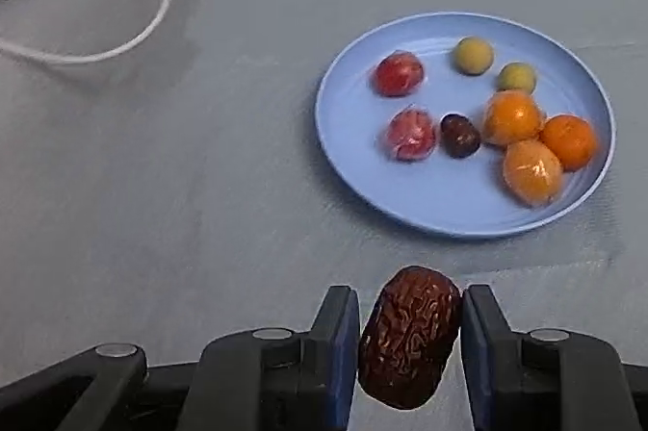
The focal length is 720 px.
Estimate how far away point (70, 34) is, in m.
0.353
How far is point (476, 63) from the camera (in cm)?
51.6
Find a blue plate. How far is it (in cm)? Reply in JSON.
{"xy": [442, 197], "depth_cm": 45.1}
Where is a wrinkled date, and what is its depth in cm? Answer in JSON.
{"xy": [415, 318], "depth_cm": 14.1}
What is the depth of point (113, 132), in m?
0.372
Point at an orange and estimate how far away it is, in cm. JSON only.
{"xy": [532, 170], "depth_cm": 43.7}
